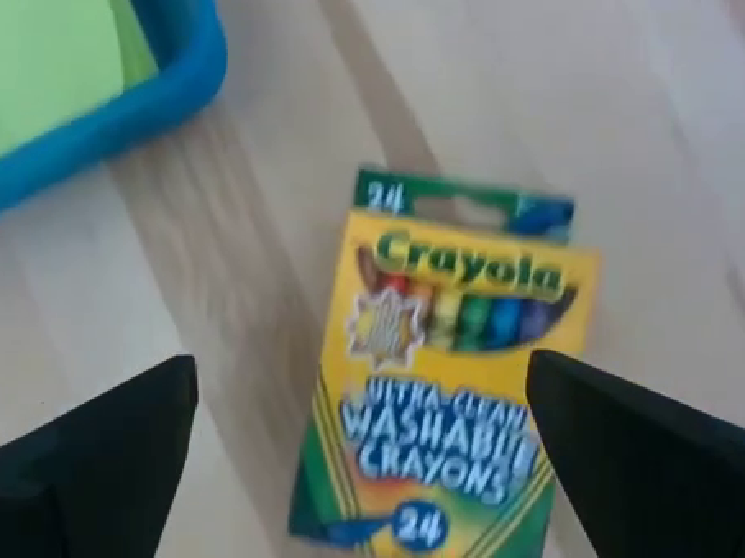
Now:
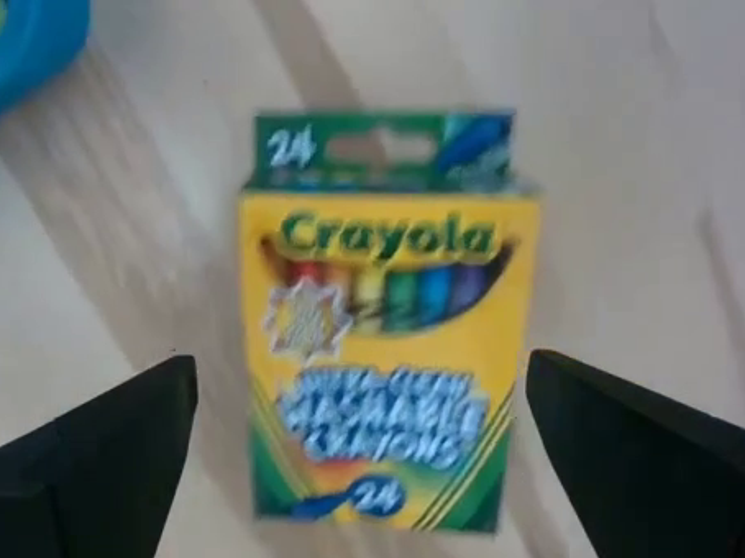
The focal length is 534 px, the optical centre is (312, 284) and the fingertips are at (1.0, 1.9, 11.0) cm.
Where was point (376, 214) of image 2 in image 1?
[461, 243]
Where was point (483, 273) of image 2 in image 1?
[548, 310]
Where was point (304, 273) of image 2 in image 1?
[391, 285]
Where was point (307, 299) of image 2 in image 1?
[390, 307]
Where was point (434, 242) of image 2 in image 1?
[509, 274]
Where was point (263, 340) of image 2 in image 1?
[342, 341]
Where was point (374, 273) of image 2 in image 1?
[453, 294]
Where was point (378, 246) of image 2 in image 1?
[460, 271]
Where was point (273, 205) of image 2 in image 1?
[373, 222]
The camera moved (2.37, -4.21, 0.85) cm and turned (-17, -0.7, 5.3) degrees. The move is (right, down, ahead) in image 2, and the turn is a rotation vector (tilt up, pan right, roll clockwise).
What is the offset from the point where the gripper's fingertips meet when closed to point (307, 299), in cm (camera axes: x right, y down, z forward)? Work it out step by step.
In image 1: (390, 307)
Lens distortion: small
Without the rotation = (390, 307) rotated by (17, 0.7, -5.3) degrees = (394, 138)
Shift in y = 138 − 299 = -161 px
Pixels from centre = 138 − 284 = -146 px
Depth = (focal length × move down − pixels from centre × move ahead) / shift = (534 × (-4.21) − (-146) × 0.85) / (-161) = (-2248.14 − (-124.1)) / (-161) = -2124.04 / (-161) = 13.2 cm
Right of the camera = (x − centre x) × depth / focal length = (307 − 312) × 13.2 / 534 = -0.1 cm
Down from the camera = (y − centre y) × depth / focal length = (299 − 284) × 13.2 / 534 = 0.4 cm
Offset = (right, down, depth) − fingertips = (-0.1, 0.4, 13.2) − (1.0, 1.9, 11.0) = (-1.1, -1.5, 2.2) cm
Would closing now pinch that exact spot? no
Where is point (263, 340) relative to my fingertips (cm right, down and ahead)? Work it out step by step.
In image 1: (342, 341)
Lens distortion: small
Without the rotation = (342, 341) rotated by (17, 0.7, -5.3) degrees = (347, 178)
Shift in y = 178 − 340 = -162 px
Pixels from centre = 178 − 284 = -106 px
Depth = (focal length × move down − pixels from centre × move ahead) / shift = (534 × (-4.21) − (-106) × 0.85) / (-162) = (-2248.14 − (-90.1)) / (-162) = -2158.04 / (-162) = 13.3 cm
Right of the camera = (x − centre x) × depth / focal length = (263 − 312) × 13.3 / 534 = -1.2 cm
Down from the camera = (y − centre y) × depth / focal length = (340 − 284) × 13.3 / 534 = 1.4 cm
Offset = (right, down, depth) − fingertips = (-1.2, 1.4, 13.3) − (1.0, 1.9, 11.0) = (-2.2, -0.5, 2.3) cm
Would closing now pinch that exact spot? no
